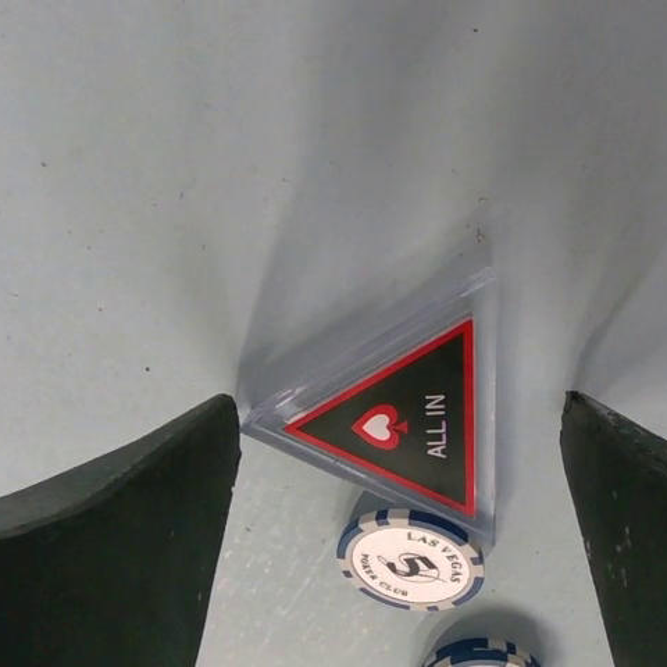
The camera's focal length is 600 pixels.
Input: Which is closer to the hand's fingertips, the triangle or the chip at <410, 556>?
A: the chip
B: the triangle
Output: B: the triangle
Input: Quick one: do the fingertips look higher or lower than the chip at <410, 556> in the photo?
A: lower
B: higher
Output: B: higher
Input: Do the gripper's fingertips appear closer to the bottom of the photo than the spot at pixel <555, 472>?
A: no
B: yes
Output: A: no
